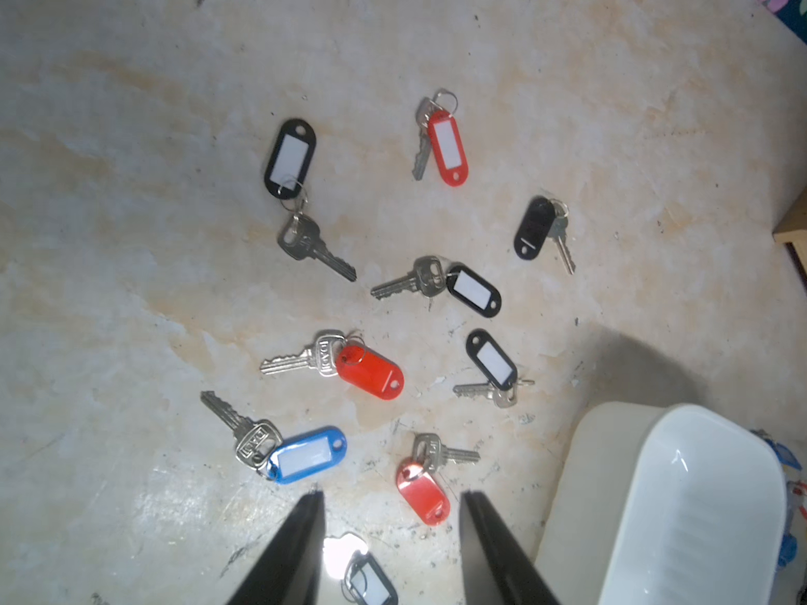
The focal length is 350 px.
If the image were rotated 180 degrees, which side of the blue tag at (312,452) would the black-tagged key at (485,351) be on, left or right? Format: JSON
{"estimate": "left"}
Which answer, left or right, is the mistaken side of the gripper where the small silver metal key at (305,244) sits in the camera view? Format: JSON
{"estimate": "right"}
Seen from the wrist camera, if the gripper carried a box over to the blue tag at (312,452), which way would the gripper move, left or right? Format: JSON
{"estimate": "left"}
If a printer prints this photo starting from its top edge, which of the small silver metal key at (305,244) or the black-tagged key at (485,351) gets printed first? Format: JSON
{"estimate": "the small silver metal key"}
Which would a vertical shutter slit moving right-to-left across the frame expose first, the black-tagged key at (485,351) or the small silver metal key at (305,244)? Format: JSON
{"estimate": "the black-tagged key"}
